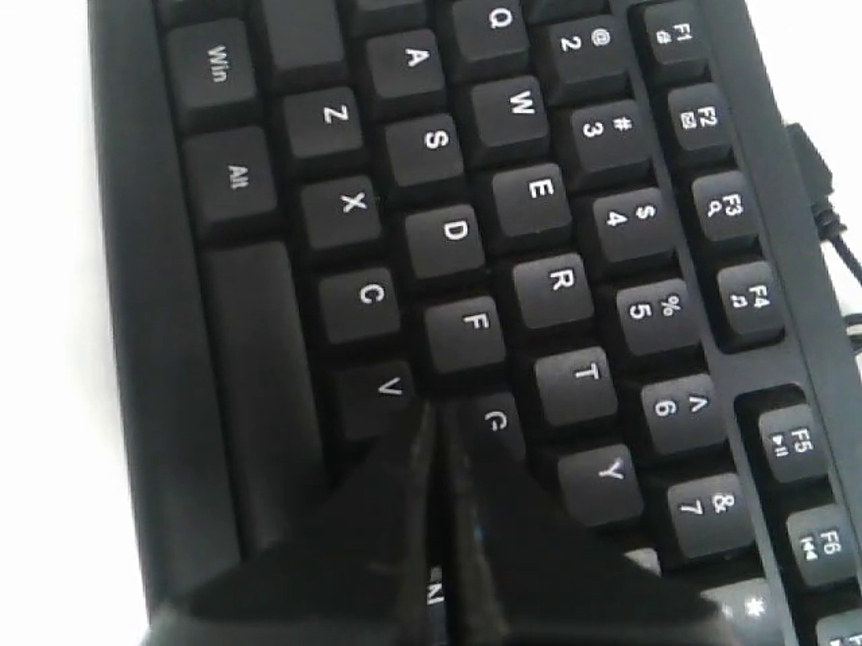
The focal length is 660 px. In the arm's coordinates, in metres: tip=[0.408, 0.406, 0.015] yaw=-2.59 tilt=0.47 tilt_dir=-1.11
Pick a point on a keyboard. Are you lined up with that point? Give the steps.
Keyboard: at (521, 211)
Spot straight below the gripper: (436, 479)
Gap right in the image ≈ 0.016 m
Gap up in the image ≈ 0.052 m
Image right, in the arm's axes = (cos(yaw), sin(yaw)) = (cos(-2.59), sin(-2.59)) = (-0.852, -0.524)
Image up, in the arm's axes = (-sin(yaw), cos(yaw)) = (0.524, -0.852)
Move = gap right × image right + gap up × image up = 0.016 × (-0.852, -0.524) + 0.052 × (0.524, -0.852) = (0.014, -0.053) m
New position = tip + move = (0.408, 0.406) + (0.014, -0.053) = (0.422, 0.353) m
Length of the move = √(0.014² + (-0.053)²) = 0.055 m
Lined up (within 0.02 m)? 0.055 ≥ 0.02, so no
